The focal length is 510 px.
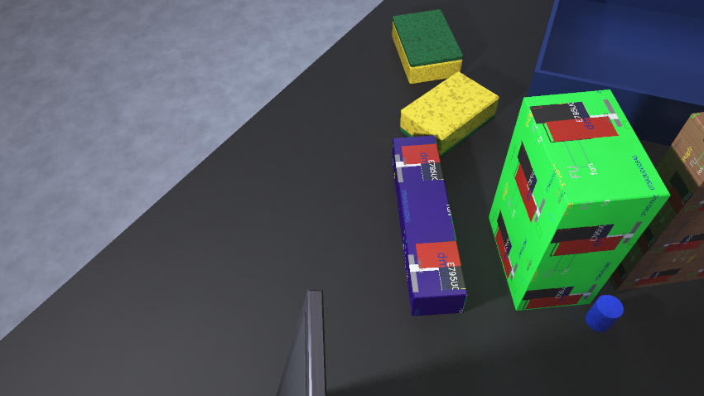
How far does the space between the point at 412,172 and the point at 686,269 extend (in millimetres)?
257

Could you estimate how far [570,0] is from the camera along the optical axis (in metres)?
0.741

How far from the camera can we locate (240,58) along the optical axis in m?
1.782

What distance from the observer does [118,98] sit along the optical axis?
1.688 metres

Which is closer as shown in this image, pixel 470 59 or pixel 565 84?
pixel 565 84

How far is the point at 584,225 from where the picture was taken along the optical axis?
0.357 meters

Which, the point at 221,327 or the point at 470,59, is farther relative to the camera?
the point at 470,59

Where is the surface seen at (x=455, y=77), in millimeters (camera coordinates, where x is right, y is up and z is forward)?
(123, 142, 608)

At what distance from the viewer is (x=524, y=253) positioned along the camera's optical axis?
42.7 cm

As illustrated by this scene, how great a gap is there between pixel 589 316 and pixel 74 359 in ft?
1.495

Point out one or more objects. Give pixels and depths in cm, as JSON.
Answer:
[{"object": "box", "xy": [571, 198], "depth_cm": 33.7}, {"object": "sponge", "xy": [426, 46], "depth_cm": 64.5}, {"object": "cylinder", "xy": [604, 313], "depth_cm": 42.9}]

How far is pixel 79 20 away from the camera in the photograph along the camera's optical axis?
6.458 feet

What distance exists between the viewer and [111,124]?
63.54 inches

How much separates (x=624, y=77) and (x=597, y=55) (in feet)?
0.158

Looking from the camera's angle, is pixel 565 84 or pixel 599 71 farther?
pixel 599 71

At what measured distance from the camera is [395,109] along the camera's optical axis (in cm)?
62.8

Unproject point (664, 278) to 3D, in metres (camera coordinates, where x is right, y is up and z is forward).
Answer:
(0.281, -0.072, 0.463)

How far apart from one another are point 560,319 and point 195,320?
13.03 inches
